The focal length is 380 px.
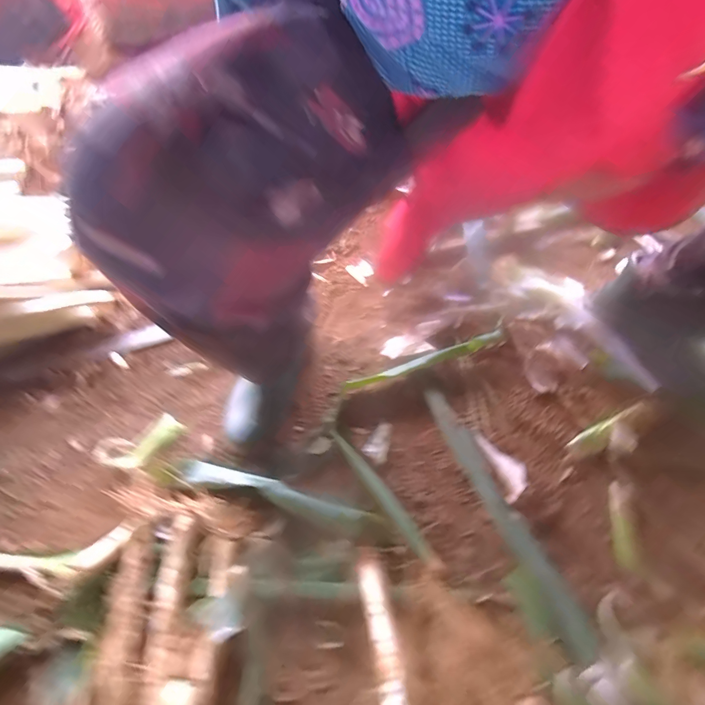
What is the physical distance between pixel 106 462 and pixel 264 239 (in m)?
0.466

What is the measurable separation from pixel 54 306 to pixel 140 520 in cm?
37.8

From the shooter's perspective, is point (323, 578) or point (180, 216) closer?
point (180, 216)

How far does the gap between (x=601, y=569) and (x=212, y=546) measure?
43.8 centimetres

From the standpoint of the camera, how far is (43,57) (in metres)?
1.187

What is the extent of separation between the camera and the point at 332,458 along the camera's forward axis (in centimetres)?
50.6

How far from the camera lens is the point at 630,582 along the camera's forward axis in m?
0.419

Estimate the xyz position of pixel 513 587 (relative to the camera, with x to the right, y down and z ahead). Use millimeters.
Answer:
(177, 257, 419)

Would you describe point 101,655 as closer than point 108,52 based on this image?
Yes

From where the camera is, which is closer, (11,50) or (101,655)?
(101,655)

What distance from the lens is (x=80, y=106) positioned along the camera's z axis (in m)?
0.874

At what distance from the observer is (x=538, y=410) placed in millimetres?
535

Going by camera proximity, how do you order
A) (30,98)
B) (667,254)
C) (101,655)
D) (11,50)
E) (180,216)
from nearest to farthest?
1. (180,216)
2. (101,655)
3. (667,254)
4. (11,50)
5. (30,98)

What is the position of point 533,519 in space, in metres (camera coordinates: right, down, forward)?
(0.217, 0.201, 0.461)

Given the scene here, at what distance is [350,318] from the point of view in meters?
0.656

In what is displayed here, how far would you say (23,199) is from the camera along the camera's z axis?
2.293 feet

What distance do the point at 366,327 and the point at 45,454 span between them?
50.9cm

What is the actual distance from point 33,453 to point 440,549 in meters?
0.572

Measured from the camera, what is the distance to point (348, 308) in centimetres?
66.8

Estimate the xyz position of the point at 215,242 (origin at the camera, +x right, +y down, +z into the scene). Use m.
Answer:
(-0.069, -0.055, 0.192)

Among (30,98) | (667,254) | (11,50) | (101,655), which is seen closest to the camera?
(101,655)

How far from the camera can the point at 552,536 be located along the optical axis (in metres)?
0.449

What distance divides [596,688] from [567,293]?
526 mm
